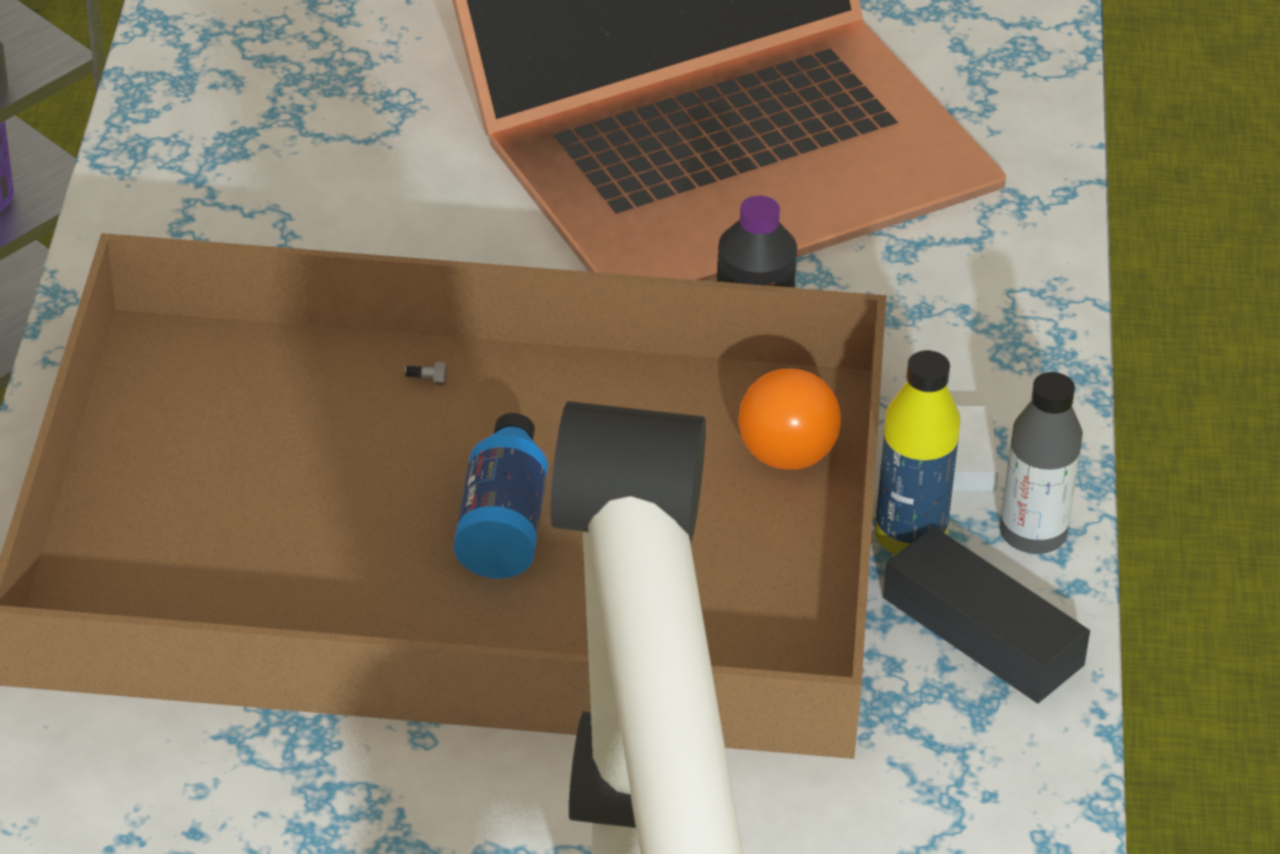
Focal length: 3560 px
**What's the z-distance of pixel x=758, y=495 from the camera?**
Approx. 2.63 meters

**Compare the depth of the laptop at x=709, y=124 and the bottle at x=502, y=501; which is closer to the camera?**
The bottle

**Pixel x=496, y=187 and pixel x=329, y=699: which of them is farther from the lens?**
Pixel x=496, y=187

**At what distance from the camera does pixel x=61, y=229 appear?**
Approx. 2.84 meters

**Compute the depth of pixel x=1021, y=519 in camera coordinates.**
Approx. 2.58 meters

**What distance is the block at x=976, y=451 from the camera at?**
Approx. 2.65 meters

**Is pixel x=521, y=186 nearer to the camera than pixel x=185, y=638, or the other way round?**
Pixel x=185, y=638

